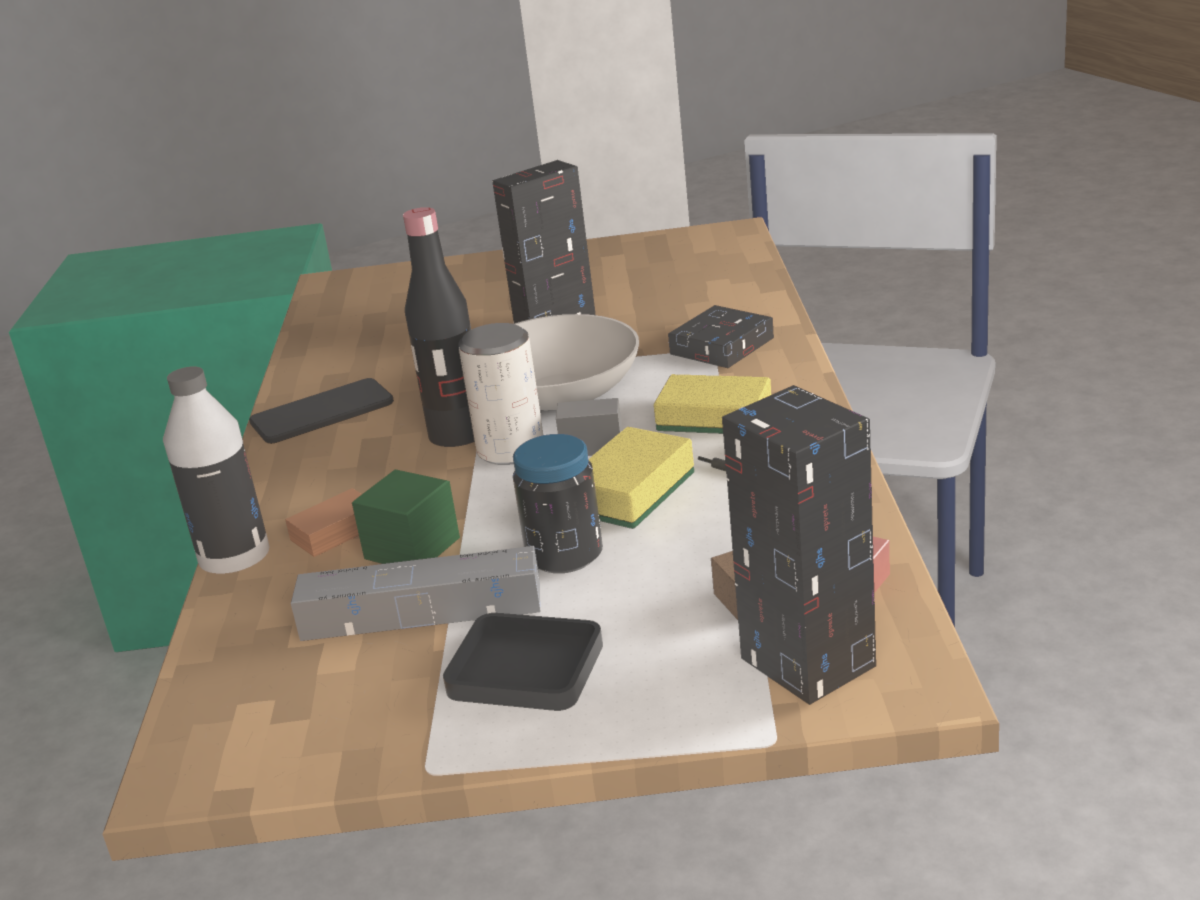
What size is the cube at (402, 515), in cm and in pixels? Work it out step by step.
Physical size ~ 8.3 cm
Opposite edges: (356, 524), (453, 506)
Apparent size = sqrt((453 - 356)**2 + (524 - 506)**2) = 99 px
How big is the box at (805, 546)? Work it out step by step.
Physical size ~ 22.2 cm
Opposite edges: (793, 385), (817, 700)
Apparent size = sqrt((817 - 793)**2 + (700 - 385)**2) = 316 px
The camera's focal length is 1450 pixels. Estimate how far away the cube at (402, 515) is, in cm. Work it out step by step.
Depth = focal length * physical size / apparent size = 1450 * 8.3 / 99 = 121.6 cm
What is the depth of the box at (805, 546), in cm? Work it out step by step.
Depth = focal length * physical size / apparent size = 1450 * 22.2 / 316 = 101.9 cm
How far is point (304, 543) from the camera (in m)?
1.28
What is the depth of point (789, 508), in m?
0.95
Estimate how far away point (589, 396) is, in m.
1.44
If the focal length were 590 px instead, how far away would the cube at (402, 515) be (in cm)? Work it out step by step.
Depth = focal length * physical size / apparent size = 590 * 8.3 / 99 = 49.5 cm
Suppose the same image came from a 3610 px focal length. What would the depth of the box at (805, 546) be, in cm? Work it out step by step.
Depth = focal length * physical size / apparent size = 3610 * 22.2 / 316 = 253.6 cm
